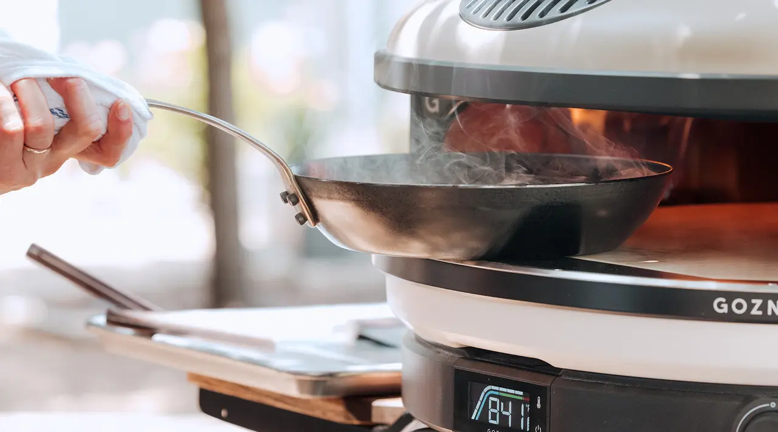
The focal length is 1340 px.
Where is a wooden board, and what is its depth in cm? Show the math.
Position in the image: (313, 404)
Endpoints: (189, 380), (399, 415)
Size in pixels = sqrt((399 - 189)**2 + (415 - 380)**2) = 213 px
True size ~ 16.8 cm
Distance = focal length * true size / size in pixels = 1340 * 16.8 / 213 = 105.7 cm
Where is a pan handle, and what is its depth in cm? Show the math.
Position in the image: (269, 154)
Endpoints: (148, 99), (317, 220)
Size in pixels = sqrt((317 - 148)**2 + (220 - 99)**2) = 208 px
True size ~ 13.4 cm
Distance = focal length * true size / size in pixels = 1340 * 13.4 / 208 = 86.3 cm
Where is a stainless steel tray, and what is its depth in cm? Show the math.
Position in the image: (271, 363)
Endpoints: (87, 327), (400, 374)
Size in pixels = sqrt((400 - 87)**2 + (374 - 327)**2) = 317 px
True size ~ 25.2 cm
Distance = focal length * true size / size in pixels = 1340 * 25.2 / 317 = 106.5 cm
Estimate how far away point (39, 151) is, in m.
0.831
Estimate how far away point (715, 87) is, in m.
0.816
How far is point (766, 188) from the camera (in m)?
1.130
